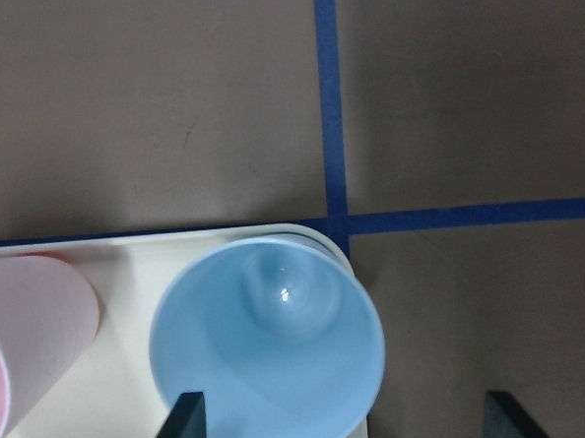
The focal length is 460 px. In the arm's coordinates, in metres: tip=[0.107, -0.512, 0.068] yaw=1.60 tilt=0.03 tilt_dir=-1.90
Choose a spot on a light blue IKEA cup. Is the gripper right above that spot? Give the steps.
Light blue IKEA cup: at (266, 326)
Spot straight below the gripper: (349, 400)
Error right in the picture ≈ -0.039 m
Error up in the picture ≈ 0.006 m
Picture right, in the arm's axes = (cos(yaw), sin(yaw)) = (cos(1.60), sin(1.60)) = (-0.029, 1.000)
Picture up, in the arm's axes = (-sin(yaw), cos(yaw)) = (-1.000, -0.029)
Move = error right × picture right + error up × picture up = -0.039 × (-0.029, 1.000) + 0.006 × (-1.000, -0.029) = (-0.005, -0.039) m
Goal = tip + move = (0.107, -0.512) + (-0.005, -0.039) = (0.102, -0.551) m
Length of the move = √((-0.005)² + (-0.039)²) = 0.039 m
Lined up (within 0.02 m)? 0.039 ≥ 0.02, so no
